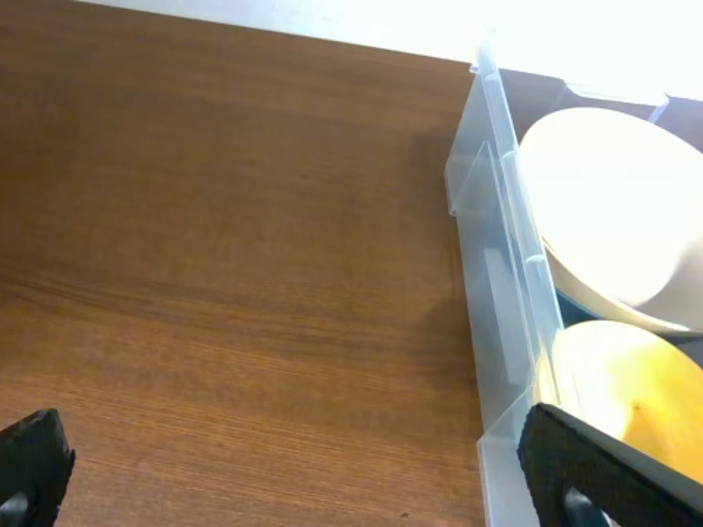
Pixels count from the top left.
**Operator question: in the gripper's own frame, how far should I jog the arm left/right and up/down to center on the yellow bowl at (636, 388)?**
23 centimetres right, 15 centimetres down

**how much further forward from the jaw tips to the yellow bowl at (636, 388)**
19 centimetres

